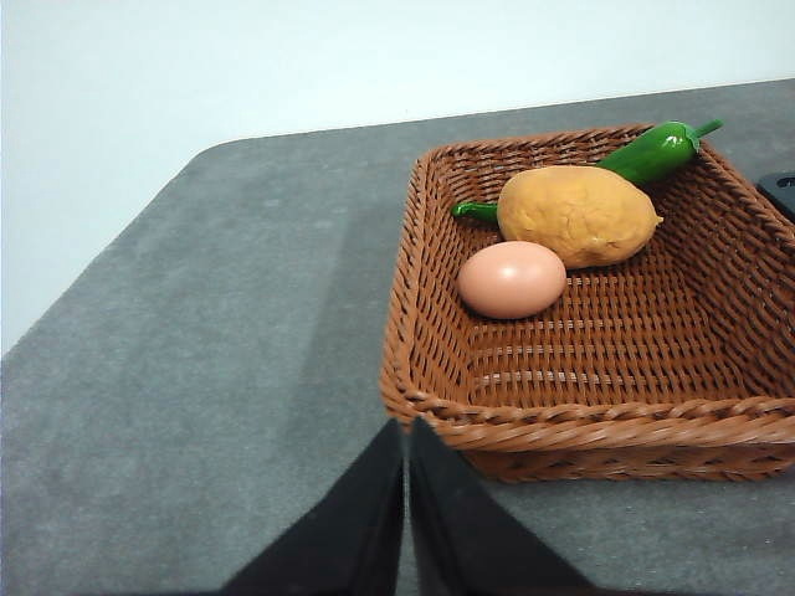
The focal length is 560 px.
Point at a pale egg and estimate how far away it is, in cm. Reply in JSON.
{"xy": [509, 279], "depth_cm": 30.3}
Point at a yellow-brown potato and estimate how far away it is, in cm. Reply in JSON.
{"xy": [578, 215], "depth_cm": 32.1}
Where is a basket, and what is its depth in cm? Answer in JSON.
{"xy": [584, 435], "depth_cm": 18.9}
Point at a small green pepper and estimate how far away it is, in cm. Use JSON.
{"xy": [655, 149], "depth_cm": 36.2}
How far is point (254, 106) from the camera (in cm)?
68.4
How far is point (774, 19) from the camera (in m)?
0.624
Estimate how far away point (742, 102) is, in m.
0.620
